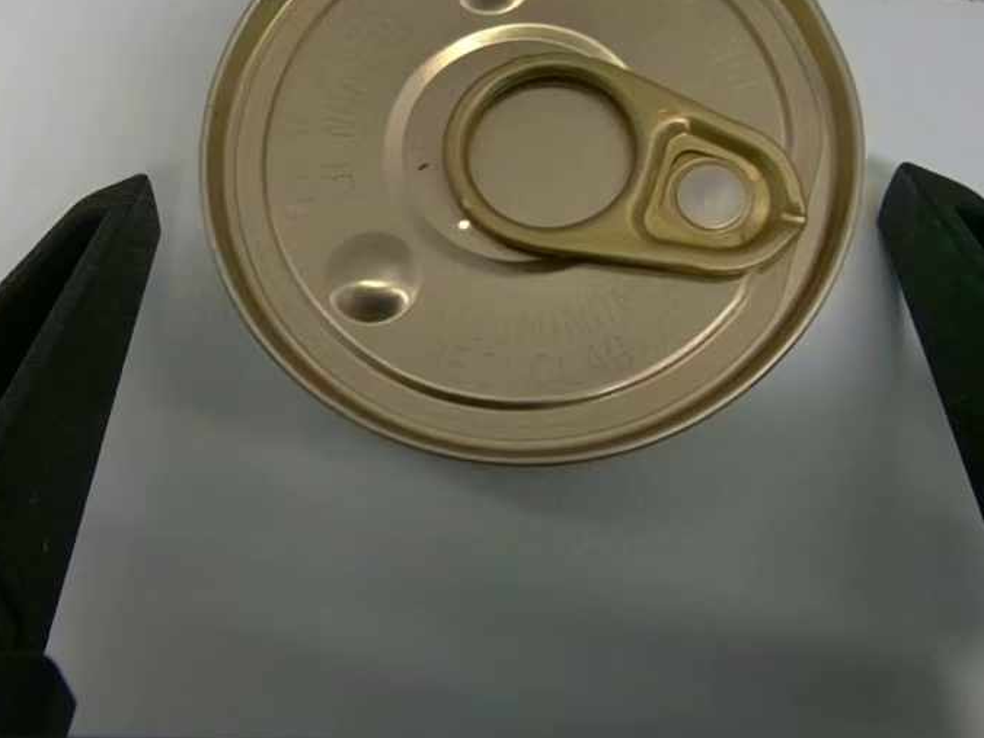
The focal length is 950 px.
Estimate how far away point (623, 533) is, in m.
0.13
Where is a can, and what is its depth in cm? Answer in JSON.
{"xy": [532, 235], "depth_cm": 10.2}
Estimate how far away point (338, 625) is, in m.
0.13
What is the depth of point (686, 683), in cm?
12.2
